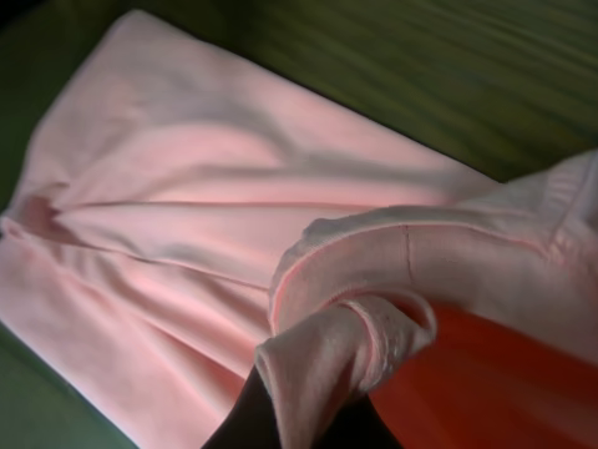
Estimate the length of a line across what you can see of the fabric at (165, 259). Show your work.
Physical span ~ 19.7 cm
Endpoints: (62, 373), (314, 95)
Apparent span = sqrt((314 - 62)**2 + (373 - 95)**2) = 375 px
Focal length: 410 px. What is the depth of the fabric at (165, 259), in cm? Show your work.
Distance from the camera = focal length * physical span / apparent span = 410 * 19.7 / 375 = 21.5 cm
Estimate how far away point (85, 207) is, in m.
0.22
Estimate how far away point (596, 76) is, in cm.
16.7
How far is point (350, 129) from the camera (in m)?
0.19
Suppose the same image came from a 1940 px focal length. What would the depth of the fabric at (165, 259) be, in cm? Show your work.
Distance from the camera = focal length * physical span / apparent span = 1940 * 19.7 / 375 = 101.9 cm
